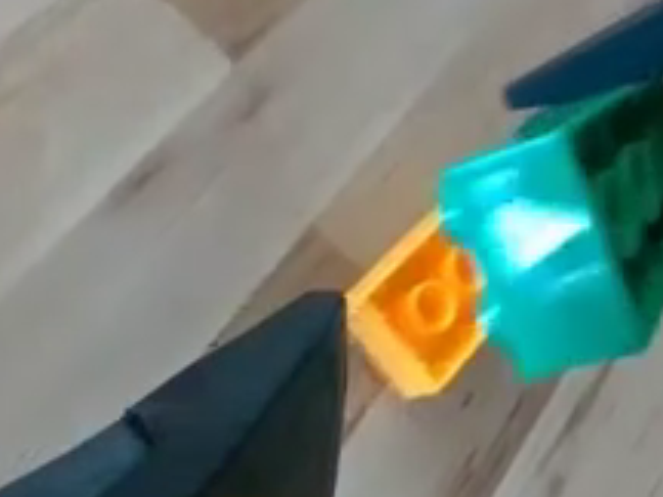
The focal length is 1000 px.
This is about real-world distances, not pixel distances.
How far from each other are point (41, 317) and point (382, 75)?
117 mm

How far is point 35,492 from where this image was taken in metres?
0.07

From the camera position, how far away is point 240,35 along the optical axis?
0.921 feet

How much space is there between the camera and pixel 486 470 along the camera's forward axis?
281 mm

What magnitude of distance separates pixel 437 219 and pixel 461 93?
0.05m

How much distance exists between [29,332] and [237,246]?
0.179 ft

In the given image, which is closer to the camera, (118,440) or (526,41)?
(118,440)

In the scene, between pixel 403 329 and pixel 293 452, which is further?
pixel 403 329

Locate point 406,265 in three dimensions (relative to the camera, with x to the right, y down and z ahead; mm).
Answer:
(21, 4, 264)

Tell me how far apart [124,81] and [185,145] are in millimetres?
23

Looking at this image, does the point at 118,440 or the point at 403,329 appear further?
the point at 403,329

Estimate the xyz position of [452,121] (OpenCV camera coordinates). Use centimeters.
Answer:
(3.8, -3.9, 30.2)

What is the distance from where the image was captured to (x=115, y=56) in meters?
0.27

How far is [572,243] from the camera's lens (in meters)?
0.14

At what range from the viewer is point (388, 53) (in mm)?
298

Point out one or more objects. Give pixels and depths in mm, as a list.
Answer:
- orange block (415, 302): 260 mm

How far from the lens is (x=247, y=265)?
267 mm

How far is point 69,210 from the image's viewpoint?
0.832ft
